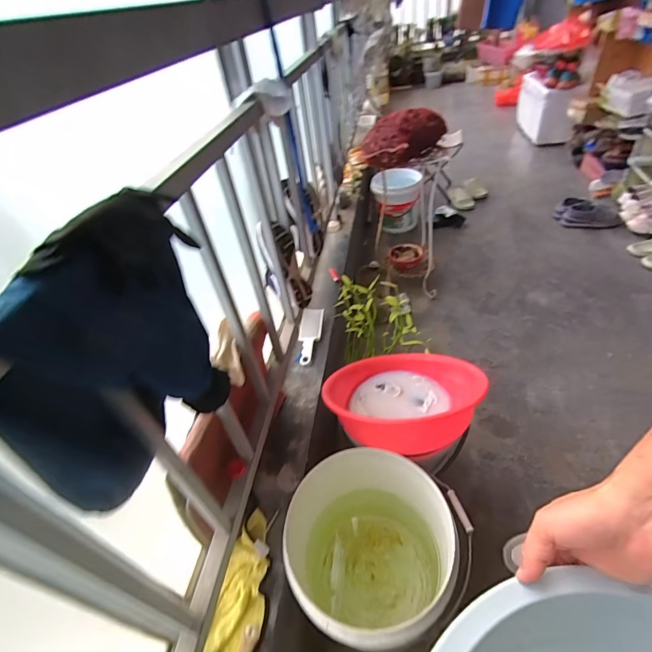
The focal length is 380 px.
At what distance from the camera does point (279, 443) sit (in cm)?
88.7

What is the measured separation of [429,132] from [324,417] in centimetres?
100.9

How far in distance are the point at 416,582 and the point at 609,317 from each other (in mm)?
1156

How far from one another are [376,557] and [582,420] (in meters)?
0.725

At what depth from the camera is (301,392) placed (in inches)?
38.39

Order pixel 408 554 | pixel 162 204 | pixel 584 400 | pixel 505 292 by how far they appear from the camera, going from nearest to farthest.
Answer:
pixel 162 204 < pixel 408 554 < pixel 584 400 < pixel 505 292

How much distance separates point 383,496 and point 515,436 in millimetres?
463

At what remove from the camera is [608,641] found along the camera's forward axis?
1.217 ft

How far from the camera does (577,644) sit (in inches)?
14.78

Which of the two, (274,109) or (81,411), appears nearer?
(81,411)

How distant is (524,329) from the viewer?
4.617 feet

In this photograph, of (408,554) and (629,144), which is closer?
(408,554)

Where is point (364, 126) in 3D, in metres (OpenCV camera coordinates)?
(0.224, -1.157, 2.167)

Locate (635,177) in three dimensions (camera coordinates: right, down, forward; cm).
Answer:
(153.0, -73.9, 187.8)

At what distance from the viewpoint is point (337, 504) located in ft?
3.081

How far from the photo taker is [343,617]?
818 millimetres

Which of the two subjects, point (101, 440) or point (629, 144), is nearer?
point (101, 440)

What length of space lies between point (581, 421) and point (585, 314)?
49.6 centimetres

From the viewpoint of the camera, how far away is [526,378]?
4.098 ft

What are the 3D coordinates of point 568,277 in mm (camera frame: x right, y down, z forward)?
(1023, -204, 1601)

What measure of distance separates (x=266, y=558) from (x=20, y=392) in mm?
561

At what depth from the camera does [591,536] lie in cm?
28.8

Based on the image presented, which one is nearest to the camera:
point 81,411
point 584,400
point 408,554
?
point 81,411
